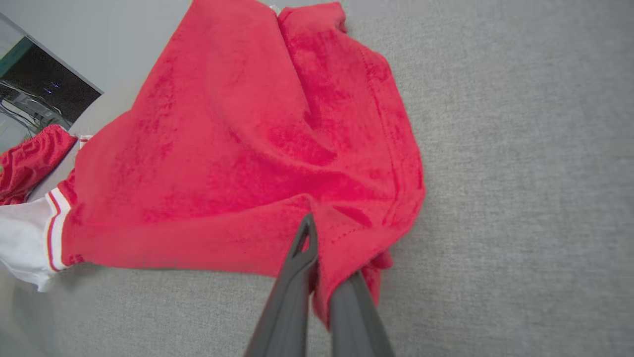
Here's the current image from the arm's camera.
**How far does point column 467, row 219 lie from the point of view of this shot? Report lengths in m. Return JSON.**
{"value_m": 0.121}

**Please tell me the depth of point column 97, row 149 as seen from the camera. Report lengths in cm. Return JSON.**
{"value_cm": 24.4}

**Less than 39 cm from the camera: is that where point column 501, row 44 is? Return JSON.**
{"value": true}

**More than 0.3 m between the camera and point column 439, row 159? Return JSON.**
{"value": false}

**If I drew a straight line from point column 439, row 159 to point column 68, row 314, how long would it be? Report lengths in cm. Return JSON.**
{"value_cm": 34.0}

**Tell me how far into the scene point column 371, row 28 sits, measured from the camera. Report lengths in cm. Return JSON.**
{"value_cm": 22.0}

